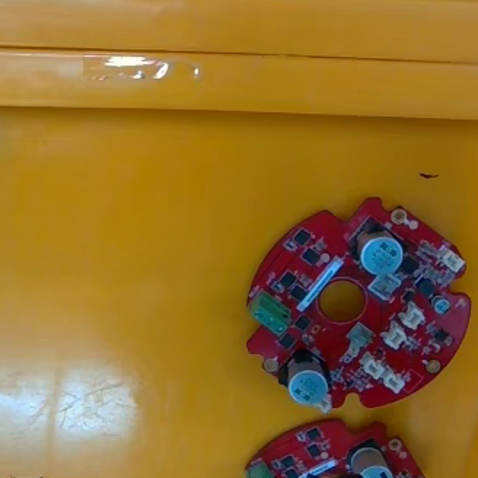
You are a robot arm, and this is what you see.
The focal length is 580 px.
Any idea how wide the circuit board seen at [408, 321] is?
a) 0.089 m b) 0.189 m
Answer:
a) 0.089 m
